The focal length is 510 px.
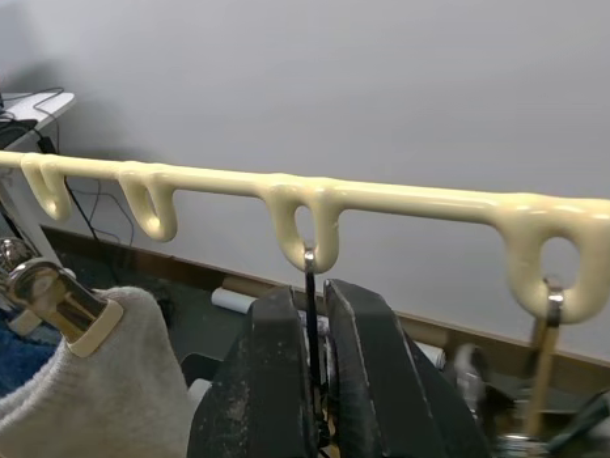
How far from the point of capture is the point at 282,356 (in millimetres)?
72

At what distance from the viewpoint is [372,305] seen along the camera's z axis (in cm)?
8.5

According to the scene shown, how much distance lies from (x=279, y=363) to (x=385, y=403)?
15 mm

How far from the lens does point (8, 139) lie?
2.942 feet

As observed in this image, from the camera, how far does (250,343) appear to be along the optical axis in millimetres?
75

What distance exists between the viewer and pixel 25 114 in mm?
978

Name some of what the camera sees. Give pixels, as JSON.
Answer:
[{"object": "clip hanger", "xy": [241, 183]}]

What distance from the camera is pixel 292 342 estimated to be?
0.075 m

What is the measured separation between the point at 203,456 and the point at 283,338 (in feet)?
0.069

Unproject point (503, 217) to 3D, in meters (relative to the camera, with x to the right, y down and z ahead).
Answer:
(0.036, -0.002, 0.096)

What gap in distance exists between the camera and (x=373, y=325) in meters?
0.079

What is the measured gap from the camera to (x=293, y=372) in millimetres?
69

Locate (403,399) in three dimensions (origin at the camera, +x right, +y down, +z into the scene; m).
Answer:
(0.013, 0.022, 0.066)
